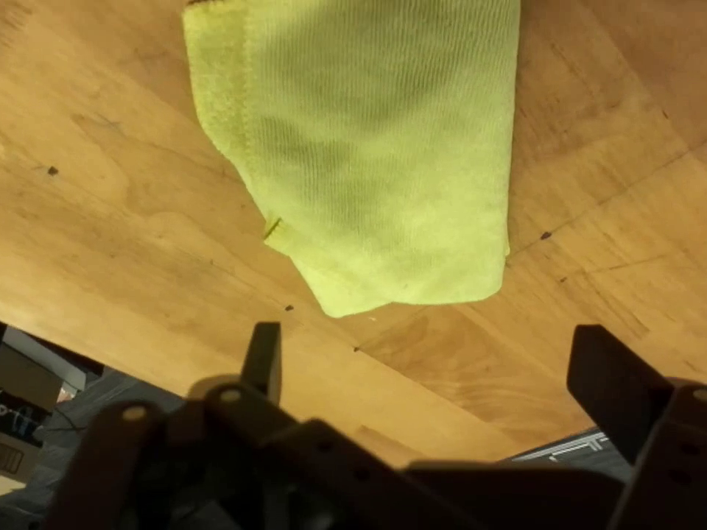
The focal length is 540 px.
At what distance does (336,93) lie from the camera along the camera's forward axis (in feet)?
0.728

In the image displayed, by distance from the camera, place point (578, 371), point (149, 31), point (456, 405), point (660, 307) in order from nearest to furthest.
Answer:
point (578, 371) → point (149, 31) → point (660, 307) → point (456, 405)

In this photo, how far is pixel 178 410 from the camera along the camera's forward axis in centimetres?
11.7

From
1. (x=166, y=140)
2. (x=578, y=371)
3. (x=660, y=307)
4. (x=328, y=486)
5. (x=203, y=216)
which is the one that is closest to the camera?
(x=328, y=486)

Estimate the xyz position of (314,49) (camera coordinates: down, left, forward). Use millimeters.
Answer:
(-85, 16, 214)

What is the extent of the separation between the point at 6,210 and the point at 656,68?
33.4 centimetres

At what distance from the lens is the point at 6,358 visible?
38.17 inches

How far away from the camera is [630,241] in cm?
31.5

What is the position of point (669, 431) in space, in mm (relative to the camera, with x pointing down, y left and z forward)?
(30, -56, 99)

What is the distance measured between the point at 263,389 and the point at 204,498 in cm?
2.6

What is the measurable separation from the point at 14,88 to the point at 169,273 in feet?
0.434

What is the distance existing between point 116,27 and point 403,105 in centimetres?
12.5

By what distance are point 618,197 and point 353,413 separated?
270 mm

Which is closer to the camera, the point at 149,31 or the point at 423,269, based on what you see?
the point at 149,31

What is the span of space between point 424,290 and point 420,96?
4.13 inches

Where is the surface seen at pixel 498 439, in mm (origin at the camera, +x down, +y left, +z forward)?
(157, -130, 491)

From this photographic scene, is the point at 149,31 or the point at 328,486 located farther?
the point at 149,31

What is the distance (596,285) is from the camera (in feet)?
1.123

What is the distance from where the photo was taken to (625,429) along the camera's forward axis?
0.443ft

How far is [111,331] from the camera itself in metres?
0.374

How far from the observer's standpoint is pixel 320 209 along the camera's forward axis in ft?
0.827

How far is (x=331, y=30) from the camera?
210mm

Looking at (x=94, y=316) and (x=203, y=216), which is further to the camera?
(x=94, y=316)
